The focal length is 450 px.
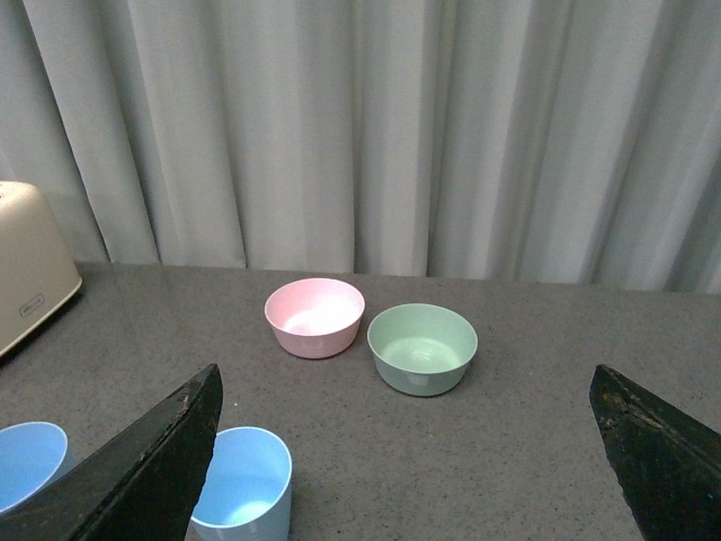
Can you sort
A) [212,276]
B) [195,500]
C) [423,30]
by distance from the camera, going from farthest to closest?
[212,276] > [423,30] > [195,500]

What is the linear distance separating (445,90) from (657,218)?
35.1 cm

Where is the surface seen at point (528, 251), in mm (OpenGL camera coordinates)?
(264, 38, -705)

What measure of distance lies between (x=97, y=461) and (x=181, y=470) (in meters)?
0.016

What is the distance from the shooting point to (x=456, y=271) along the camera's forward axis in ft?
2.344

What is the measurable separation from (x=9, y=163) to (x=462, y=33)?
641mm

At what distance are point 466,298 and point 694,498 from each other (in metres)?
0.573

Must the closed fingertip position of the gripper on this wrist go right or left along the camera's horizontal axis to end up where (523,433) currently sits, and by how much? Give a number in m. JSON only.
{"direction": "right", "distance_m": 0.148}

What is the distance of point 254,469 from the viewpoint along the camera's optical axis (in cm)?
35.2

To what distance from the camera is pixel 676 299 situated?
63.4 centimetres

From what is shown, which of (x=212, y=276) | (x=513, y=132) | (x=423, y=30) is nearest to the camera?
(x=423, y=30)

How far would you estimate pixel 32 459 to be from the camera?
0.344m

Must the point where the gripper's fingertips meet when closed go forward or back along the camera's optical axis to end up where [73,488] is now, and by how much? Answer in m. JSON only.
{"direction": "back", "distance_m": 0.037}

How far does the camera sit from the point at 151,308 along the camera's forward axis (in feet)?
2.022

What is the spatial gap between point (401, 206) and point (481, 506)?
399 millimetres

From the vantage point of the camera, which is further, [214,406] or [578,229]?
[578,229]

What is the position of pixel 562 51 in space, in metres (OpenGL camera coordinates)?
(0.252, 0.281, -0.555)

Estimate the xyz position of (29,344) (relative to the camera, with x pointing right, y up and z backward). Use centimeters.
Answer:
(-41.0, -8.5, -55.0)

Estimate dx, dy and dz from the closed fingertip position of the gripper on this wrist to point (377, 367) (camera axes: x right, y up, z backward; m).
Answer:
(0.010, -0.076, -0.383)

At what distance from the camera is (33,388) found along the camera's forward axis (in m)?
0.486

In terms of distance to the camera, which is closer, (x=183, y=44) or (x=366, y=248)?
(x=183, y=44)

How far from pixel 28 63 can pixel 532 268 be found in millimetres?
756

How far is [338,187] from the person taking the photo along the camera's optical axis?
24.84 inches

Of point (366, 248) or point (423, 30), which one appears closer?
point (423, 30)

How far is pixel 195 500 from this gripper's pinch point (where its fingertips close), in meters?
0.048

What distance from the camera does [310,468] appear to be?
397 mm

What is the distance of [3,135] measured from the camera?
606 millimetres
